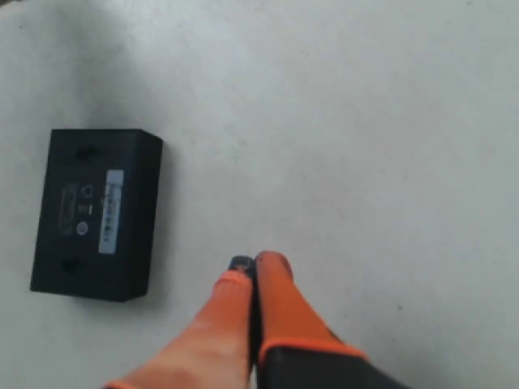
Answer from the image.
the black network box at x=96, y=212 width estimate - 58 mm
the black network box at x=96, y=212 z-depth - 195 mm
